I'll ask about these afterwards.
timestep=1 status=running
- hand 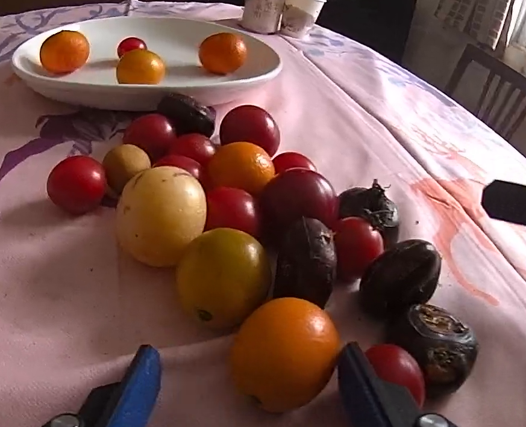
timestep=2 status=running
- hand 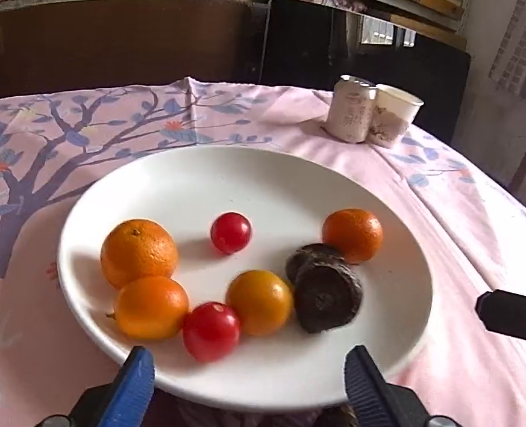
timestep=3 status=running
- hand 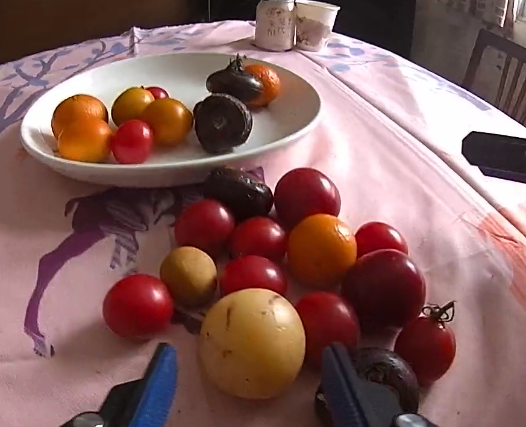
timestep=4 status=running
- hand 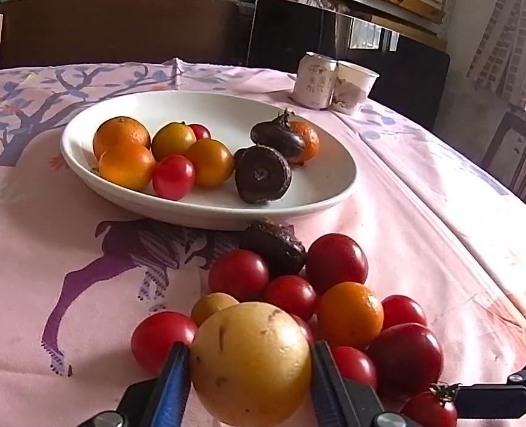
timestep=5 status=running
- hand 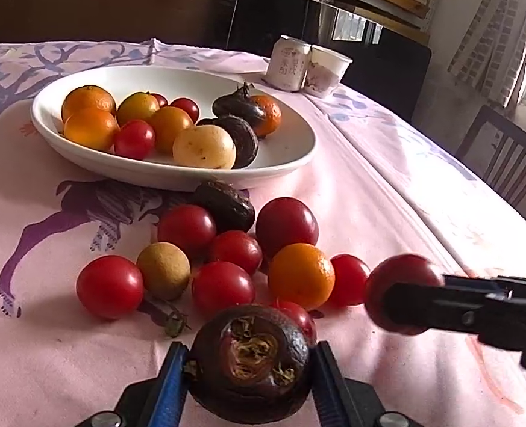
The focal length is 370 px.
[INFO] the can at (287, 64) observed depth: 58.6 cm.
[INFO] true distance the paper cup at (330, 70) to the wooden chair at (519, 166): 65.6 cm.
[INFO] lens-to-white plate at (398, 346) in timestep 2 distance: 19.4 cm.
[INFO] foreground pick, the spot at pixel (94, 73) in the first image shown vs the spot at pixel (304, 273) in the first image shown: The spot at pixel (304, 273) in the first image shown.
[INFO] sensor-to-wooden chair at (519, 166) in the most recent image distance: 85.1 cm.
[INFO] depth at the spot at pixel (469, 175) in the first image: 32.6 cm.
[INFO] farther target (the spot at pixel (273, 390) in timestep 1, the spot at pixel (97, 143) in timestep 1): The spot at pixel (97, 143) in timestep 1.
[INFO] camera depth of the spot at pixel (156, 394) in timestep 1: 10.5 cm.
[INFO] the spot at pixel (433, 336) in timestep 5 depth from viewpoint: 20.6 cm.
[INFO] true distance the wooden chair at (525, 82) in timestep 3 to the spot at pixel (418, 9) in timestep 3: 93.3 cm.
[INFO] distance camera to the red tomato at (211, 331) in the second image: 17.5 cm.
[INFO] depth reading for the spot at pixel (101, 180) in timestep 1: 17.4 cm.
